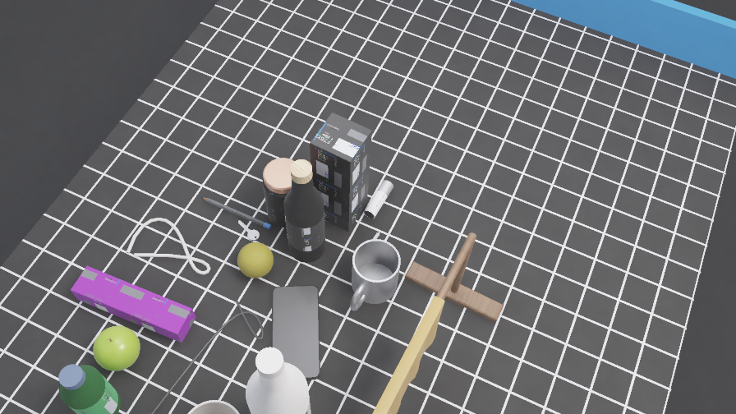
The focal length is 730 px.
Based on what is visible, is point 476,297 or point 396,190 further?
point 396,190

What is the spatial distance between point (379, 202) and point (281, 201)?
17.9 cm

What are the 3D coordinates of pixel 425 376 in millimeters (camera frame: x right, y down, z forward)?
(87, 255, 1094)

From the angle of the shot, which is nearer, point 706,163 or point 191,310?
point 191,310

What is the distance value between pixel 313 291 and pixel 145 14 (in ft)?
5.385

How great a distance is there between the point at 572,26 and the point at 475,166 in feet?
1.359

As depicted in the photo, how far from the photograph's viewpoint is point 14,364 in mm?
1081

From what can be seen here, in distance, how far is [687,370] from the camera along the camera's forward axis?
1.870 meters

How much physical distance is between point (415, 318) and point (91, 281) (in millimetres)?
501

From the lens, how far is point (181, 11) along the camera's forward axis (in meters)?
2.449

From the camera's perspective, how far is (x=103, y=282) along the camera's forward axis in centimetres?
111.3

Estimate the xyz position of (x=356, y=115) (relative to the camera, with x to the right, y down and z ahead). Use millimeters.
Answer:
(-20, -169, 1342)

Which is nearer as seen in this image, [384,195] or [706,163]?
[384,195]

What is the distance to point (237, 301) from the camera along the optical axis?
1.141 m

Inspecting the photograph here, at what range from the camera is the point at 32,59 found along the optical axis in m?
2.319

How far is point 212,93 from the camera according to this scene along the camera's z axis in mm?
1356

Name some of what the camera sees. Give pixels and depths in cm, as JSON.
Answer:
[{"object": "ball", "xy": [255, 259], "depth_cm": 112.4}, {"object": "bottle", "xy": [87, 391], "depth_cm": 95.3}]

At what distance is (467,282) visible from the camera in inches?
46.34
